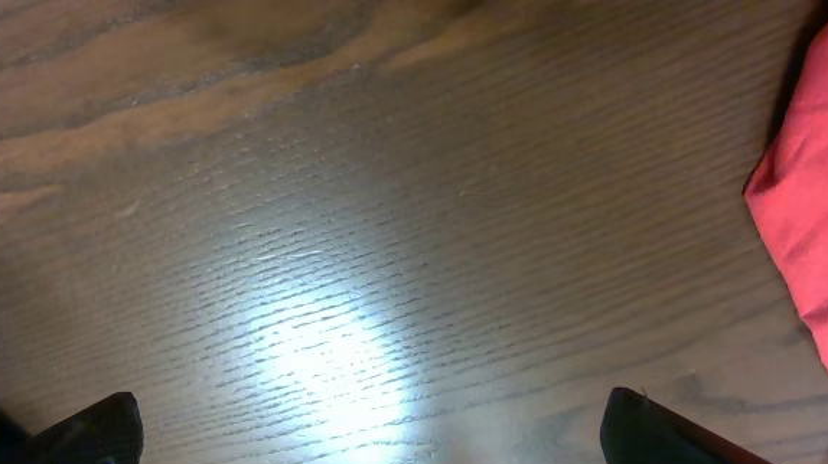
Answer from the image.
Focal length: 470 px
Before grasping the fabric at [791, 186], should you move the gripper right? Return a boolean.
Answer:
true
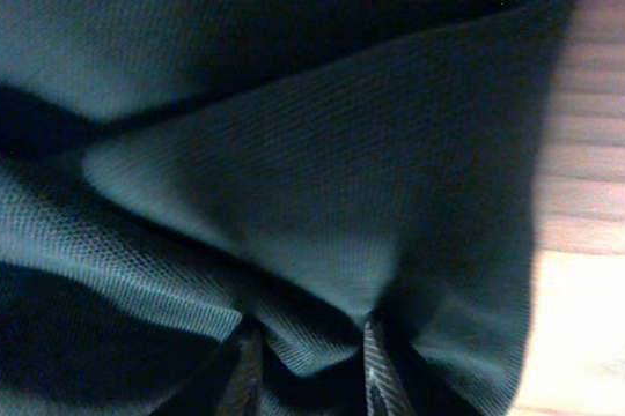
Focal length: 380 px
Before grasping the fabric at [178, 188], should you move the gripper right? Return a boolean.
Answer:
false
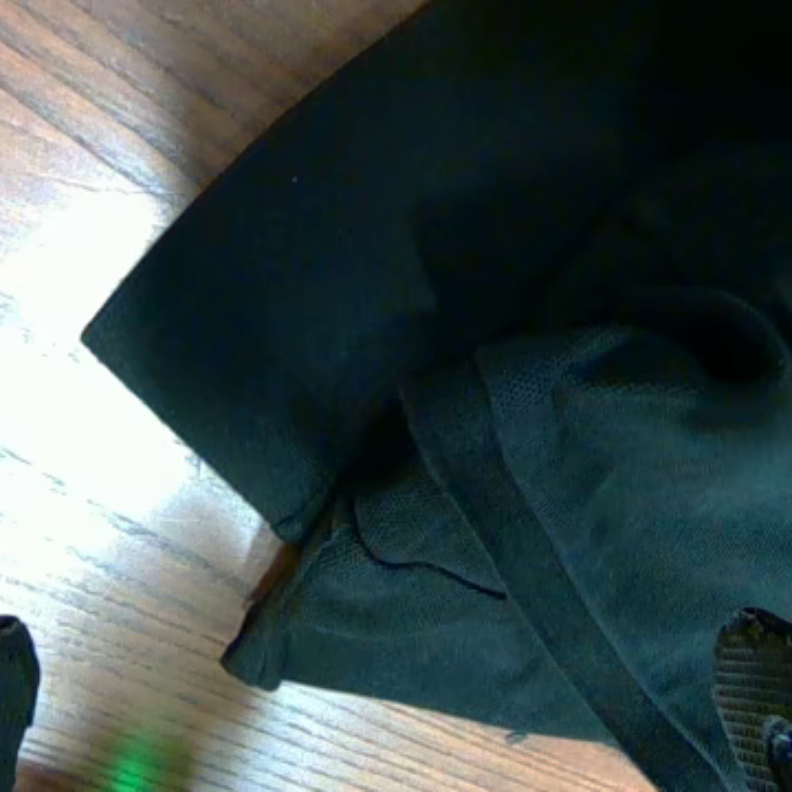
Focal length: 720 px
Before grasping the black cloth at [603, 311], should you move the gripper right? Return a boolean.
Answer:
true
